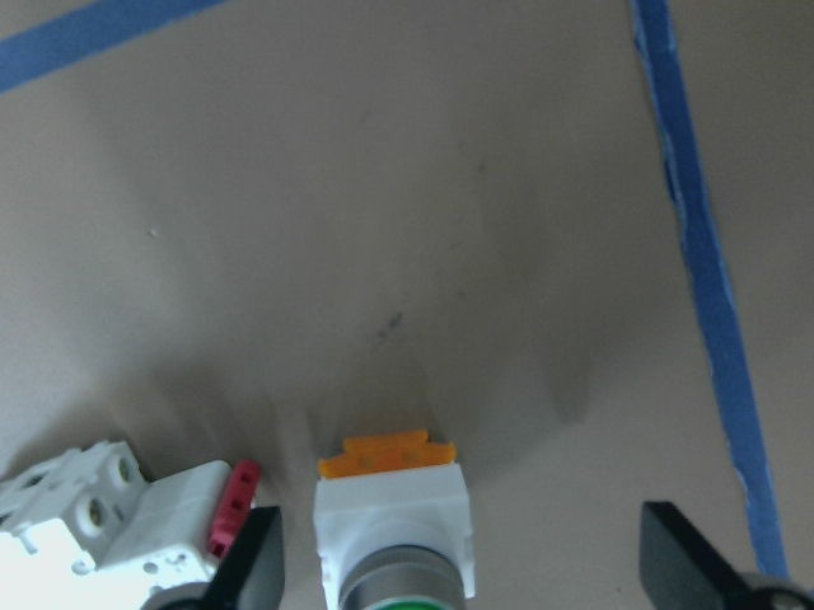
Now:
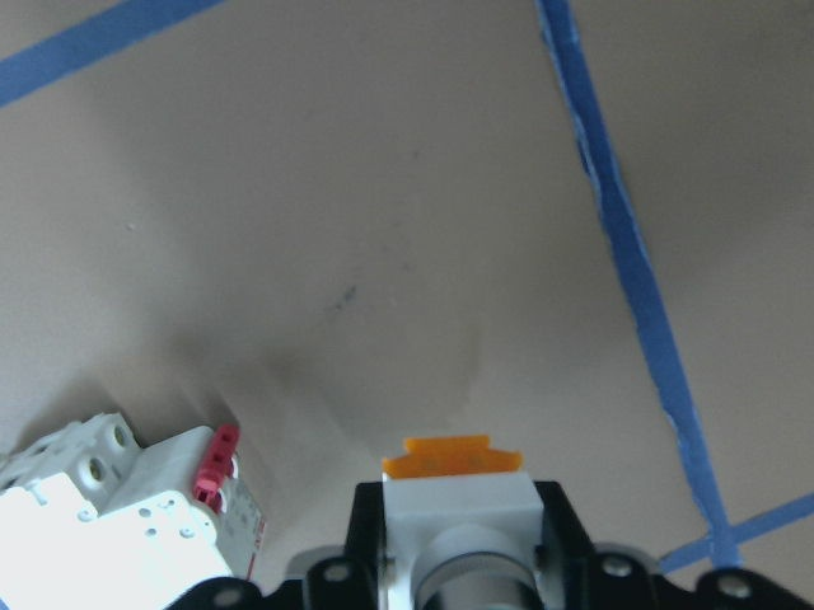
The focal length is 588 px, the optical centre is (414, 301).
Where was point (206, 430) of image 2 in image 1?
[223, 465]
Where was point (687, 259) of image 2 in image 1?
[775, 302]
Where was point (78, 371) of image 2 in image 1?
[81, 393]
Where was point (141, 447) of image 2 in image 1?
[148, 482]
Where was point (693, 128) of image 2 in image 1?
[796, 155]
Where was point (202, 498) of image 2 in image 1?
[218, 553]
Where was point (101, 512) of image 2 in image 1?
[99, 564]
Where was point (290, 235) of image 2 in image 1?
[332, 252]
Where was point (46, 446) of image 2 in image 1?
[41, 477]
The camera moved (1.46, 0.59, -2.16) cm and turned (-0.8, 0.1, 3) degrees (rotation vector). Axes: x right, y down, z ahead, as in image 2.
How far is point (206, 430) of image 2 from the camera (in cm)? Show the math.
Same point in image 1: (223, 465)
Lens distortion: small
Corrected for the turn = (223, 465) rotated by (0.8, -0.1, -3) degrees = (231, 466)
Parallax in y = 466 - 430 = 36 px
Pixels from centre = 466 - 301 = 165 px
Depth = (focal length * move down - pixels from centre * move ahead) / parallax = (588 * 0.59 - 165 * (-2.16)) / 36 = (346.92 - (-356.4)) / 36 = 703.32 / 36 = 19.5 cm
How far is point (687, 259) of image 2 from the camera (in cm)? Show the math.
Same point in image 1: (775, 302)
Lens distortion: small
Corrected for the turn = (775, 302) rotated by (0.8, -0.1, -3) degrees = (773, 275)
Parallax in x = 773 - 687 = 86 px
Pixels from centre = 773 - 414 = 359 px
Depth = (focal length * move right - pixels from centre * move ahead) / parallax = (588 * 1.46 - 359 * (-2.16)) / 86 = (858.48 - (-775.44)) / 86 = 1633.92 / 86 = 19.0 cm
